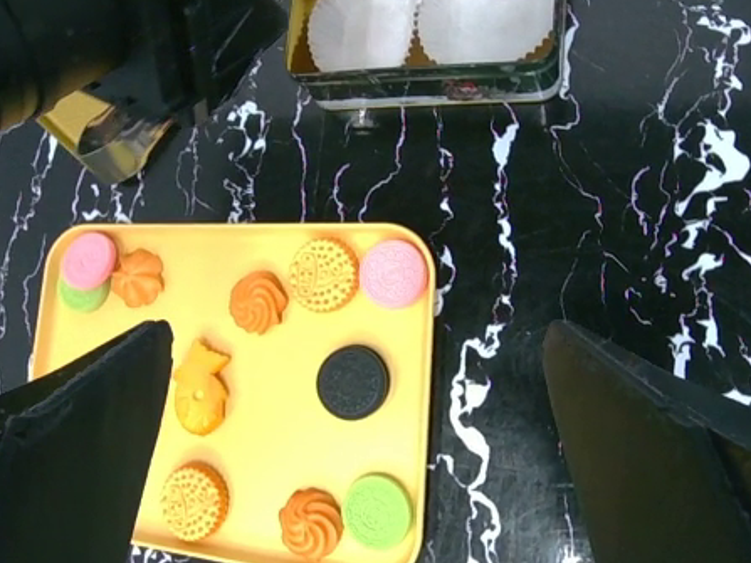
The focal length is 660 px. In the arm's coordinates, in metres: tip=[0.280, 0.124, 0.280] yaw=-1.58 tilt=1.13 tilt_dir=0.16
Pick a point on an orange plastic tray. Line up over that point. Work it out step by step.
Orange plastic tray: at (274, 404)
Where the gripper would land: (511, 378)
Offset right in the picture: about -0.155 m
Offset up in the picture: about -0.013 m
Picture right, in the arm's axes = (cos(yaw), sin(yaw)) = (cos(-1.58), sin(-1.58)) = (-0.009, -1.000)
Picture up, in the arm's axes = (-sin(yaw), cos(yaw)) = (1.000, -0.009)
Move = offset right * picture right + offset up * picture up = -0.155 * (-0.009, -1.000) + (-0.013) * (1.000, -0.009) = (-0.012, 0.155) m
Target = tip + move = (0.280, 0.124) + (-0.012, 0.155) = (0.268, 0.279) m
Length of the move = sqrt((-0.012)^2 + 0.155^2) = 0.155 m
Lined up already (within 0.02 m)? 0.155 >= 0.02, so no
